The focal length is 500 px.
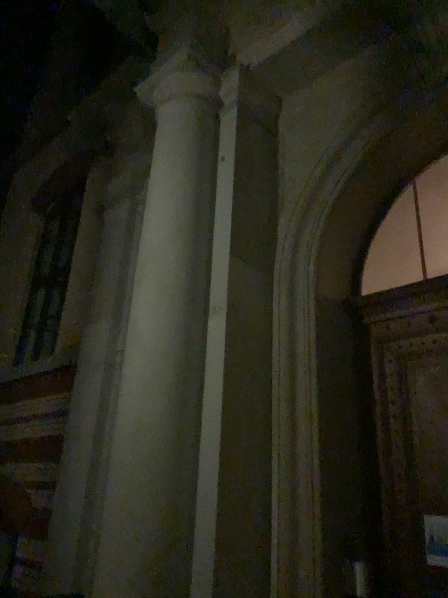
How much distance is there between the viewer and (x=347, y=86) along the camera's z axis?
165 inches

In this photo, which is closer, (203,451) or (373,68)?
(203,451)

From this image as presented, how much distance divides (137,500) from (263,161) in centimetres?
300

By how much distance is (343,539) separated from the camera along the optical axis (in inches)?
136

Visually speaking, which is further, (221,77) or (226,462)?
(221,77)

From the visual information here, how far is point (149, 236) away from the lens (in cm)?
380

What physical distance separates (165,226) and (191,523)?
2.10 meters

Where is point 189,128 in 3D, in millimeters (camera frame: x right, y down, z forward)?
(-293, -1413, 4309)

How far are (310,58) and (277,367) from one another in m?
2.68

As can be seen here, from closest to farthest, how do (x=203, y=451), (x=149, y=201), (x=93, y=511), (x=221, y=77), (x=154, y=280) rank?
(x=93, y=511)
(x=203, y=451)
(x=154, y=280)
(x=149, y=201)
(x=221, y=77)

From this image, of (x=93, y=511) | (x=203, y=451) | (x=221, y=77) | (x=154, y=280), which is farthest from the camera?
(x=221, y=77)

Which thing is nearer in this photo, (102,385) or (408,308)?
(102,385)

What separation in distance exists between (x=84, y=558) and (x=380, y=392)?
237 centimetres

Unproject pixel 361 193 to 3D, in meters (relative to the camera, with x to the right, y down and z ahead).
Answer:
(1.17, -0.83, 4.22)

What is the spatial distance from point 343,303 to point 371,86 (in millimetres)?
1739

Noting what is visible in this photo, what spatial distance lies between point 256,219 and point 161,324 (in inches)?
52.4

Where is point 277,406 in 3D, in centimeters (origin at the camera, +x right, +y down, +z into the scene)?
(40, 82, 363)

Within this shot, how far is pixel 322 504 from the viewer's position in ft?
11.2

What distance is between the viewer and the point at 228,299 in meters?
3.70

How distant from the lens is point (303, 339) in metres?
3.79

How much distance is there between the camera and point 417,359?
3.74 meters

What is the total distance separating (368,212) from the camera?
4328 millimetres

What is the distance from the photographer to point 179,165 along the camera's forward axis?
4141 millimetres
